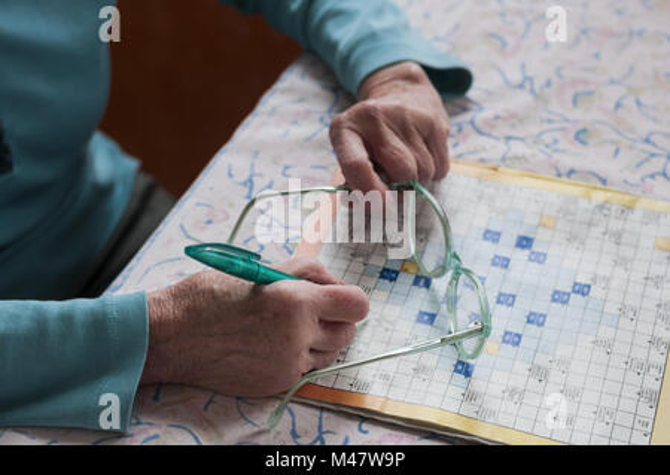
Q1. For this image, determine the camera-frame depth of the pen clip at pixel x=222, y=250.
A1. roughly 64.2cm

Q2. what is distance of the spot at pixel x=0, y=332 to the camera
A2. roughly 63.1cm

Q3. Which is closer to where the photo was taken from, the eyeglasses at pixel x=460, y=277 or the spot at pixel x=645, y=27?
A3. the eyeglasses at pixel x=460, y=277

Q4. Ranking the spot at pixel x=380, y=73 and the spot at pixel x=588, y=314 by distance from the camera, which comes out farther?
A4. the spot at pixel x=380, y=73

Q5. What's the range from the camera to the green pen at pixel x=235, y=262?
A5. roughly 62.9cm

